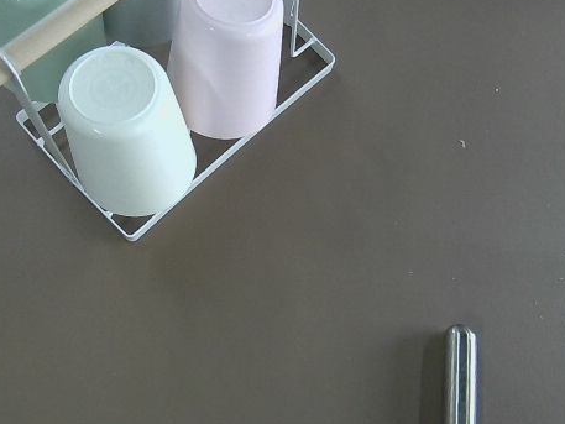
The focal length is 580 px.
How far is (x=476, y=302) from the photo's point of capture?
46.3 centimetres

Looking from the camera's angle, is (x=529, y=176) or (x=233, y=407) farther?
(x=529, y=176)

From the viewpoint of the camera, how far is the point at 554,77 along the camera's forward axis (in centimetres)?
53.2

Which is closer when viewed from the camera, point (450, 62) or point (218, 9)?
point (218, 9)

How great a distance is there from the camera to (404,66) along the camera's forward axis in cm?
51.4

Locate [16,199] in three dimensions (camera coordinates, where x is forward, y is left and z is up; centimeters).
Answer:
(43.3, 20.2, 0.9)

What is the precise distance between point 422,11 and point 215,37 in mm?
283

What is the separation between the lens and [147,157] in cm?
31.2

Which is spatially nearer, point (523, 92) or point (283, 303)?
point (283, 303)

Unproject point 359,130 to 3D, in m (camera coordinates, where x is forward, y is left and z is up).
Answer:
(0.490, -0.064, 0.068)

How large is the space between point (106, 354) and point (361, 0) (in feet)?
1.218

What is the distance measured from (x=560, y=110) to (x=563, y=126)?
0.015 meters

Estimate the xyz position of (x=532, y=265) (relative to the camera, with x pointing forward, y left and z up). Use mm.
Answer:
(479, -206, -44)

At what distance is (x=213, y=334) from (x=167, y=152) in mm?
162

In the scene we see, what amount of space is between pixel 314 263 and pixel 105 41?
22.0 cm

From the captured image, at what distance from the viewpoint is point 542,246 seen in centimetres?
48.4

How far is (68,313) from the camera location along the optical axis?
415mm

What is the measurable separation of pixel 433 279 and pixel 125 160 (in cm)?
27.0

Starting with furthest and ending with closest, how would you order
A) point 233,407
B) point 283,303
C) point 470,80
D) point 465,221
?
point 470,80 > point 465,221 > point 283,303 > point 233,407

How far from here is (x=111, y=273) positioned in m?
0.428

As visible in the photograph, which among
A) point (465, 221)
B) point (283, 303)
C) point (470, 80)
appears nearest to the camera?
point (283, 303)

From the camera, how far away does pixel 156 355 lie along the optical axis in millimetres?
416

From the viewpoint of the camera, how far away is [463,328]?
43.9cm
